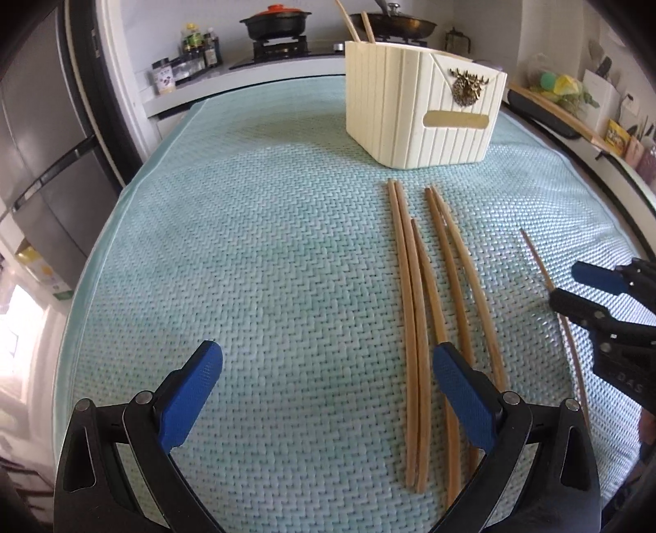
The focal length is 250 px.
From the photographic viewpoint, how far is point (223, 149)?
0.950 ft

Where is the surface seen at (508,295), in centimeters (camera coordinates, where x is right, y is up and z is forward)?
(13.1, -1.7, 14.7)

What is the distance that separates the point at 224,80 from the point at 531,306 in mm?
747

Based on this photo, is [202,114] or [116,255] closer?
[116,255]

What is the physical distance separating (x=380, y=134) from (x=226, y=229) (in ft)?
0.560

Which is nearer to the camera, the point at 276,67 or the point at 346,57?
the point at 346,57

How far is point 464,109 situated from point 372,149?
11.2cm

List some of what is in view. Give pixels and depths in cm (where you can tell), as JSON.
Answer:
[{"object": "pale green woven mat", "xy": [267, 254], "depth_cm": 18.0}, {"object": "black pot", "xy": [274, 24]}, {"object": "cream ribbed utensil holder", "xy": [422, 102], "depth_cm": 17.6}]

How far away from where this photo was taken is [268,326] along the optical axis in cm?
14.7

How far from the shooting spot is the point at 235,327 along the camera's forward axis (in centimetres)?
14.7

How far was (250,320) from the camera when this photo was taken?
0.150m

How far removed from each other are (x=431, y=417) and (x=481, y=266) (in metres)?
0.115

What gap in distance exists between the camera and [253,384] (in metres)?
0.126

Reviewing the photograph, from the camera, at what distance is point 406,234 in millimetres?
183

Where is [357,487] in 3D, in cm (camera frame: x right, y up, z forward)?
(1.6, -10.6, 9.0)

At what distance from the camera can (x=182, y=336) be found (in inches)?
5.65

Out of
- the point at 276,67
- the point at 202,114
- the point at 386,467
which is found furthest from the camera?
the point at 276,67

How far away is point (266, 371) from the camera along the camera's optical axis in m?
0.131
